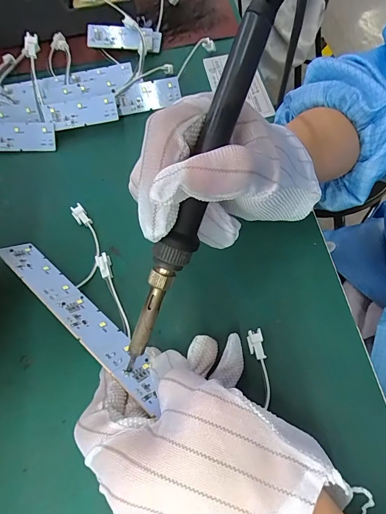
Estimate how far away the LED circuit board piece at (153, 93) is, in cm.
31.9
